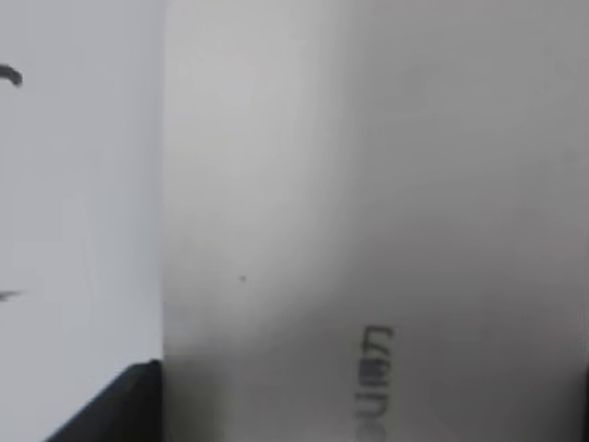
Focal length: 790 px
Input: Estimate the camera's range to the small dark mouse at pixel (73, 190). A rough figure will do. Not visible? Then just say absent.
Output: absent
Input: What's the depth of point (321, 171) in this frame? A rough figure will do.
Output: About 11 cm
Input: Identify whichever of the eraser at pixel (383, 210) and point (116, 370) lies farther from the camera. Not visible? Then just say absent.
Output: Point (116, 370)
